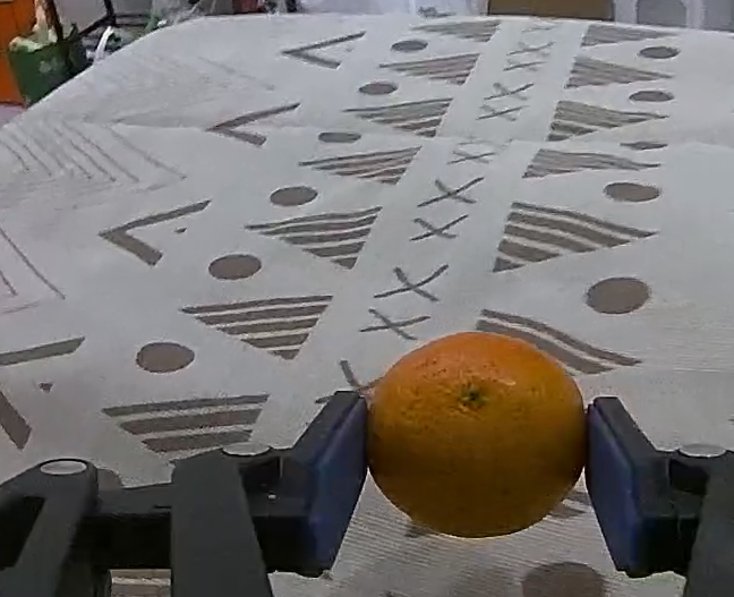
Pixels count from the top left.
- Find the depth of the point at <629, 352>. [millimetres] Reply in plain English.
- Close to 221 mm.
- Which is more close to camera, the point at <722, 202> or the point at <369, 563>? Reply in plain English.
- Should be the point at <369, 563>.
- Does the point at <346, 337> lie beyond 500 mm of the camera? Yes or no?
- No.
